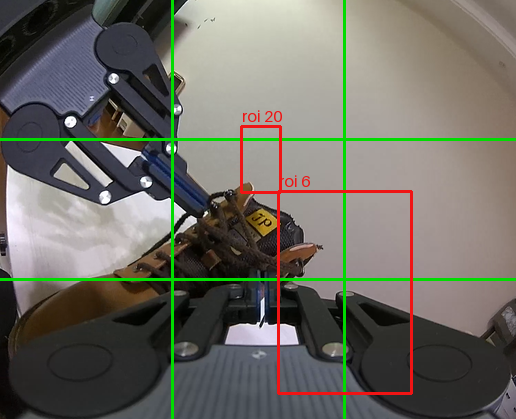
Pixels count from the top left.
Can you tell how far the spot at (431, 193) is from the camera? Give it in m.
1.45 m
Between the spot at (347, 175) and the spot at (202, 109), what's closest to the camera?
the spot at (347, 175)
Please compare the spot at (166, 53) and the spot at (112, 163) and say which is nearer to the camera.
the spot at (112, 163)
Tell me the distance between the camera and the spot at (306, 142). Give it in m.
1.79 m
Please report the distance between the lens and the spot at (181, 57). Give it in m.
2.18 m
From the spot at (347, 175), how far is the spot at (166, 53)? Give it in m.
2.27 m
